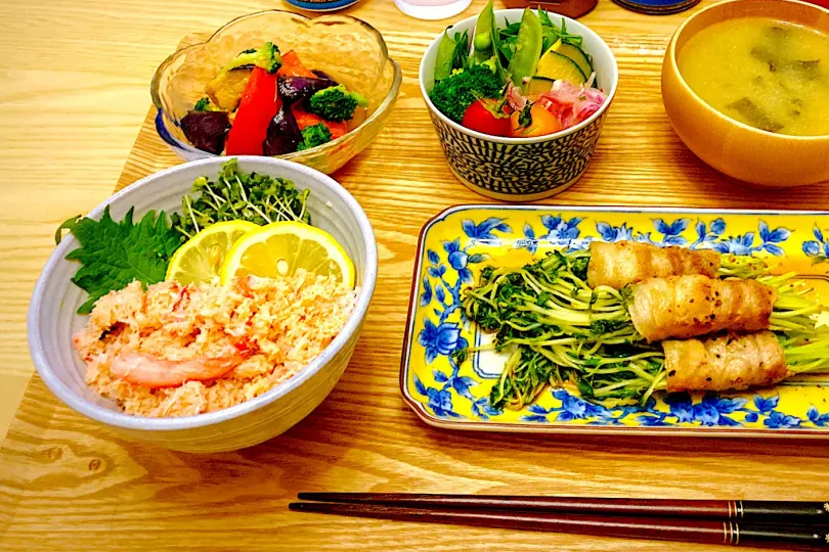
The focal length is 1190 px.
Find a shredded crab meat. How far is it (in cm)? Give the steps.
Pixel: (208, 340)
Edge pixels: (85, 363), (353, 308)
Apparent size = √((353 - 85)² + (363 - 308)²) = 274 px
Real size ≈ 11.2 cm
Depth = focal length × real size / apparent size = 1190 × 11.2 / 274 = 48.6 cm
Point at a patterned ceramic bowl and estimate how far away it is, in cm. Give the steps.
Pixel: (249, 412)
Edge pixels: (40, 375), (375, 253)
Apparent size = √((375 - 40)² + (375 - 253)²) = 357 px
Real size ≈ 14.4 cm
Depth = focal length × real size / apparent size = 1190 × 14.4 / 357 = 48.0 cm
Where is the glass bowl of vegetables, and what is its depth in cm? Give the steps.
Pixel: (277, 90)
Edge pixels: (153, 100), (400, 78)
Apparent size = √((400 - 153)² + (100 - 78)²) = 248 px
Real size ≈ 12.8 cm
Depth = focal length × real size / apparent size = 1190 × 12.8 / 248 = 61.4 cm
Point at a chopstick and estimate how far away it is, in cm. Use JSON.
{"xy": [616, 504], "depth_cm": 47.7}
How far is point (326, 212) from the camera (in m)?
0.537
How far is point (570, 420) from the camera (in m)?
0.498
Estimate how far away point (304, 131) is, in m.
0.591
